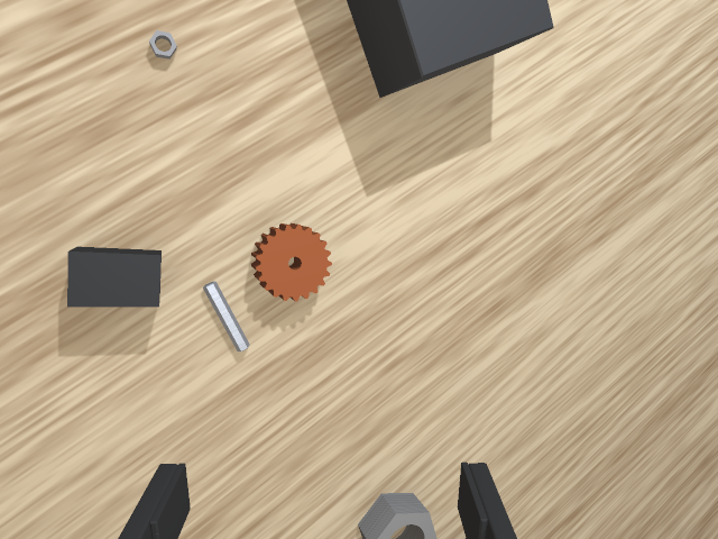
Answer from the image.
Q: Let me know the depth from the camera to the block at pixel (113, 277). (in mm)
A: 194 millimetres
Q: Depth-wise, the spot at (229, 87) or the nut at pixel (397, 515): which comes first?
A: The spot at (229, 87)
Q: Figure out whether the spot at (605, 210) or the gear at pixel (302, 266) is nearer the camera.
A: The gear at pixel (302, 266)
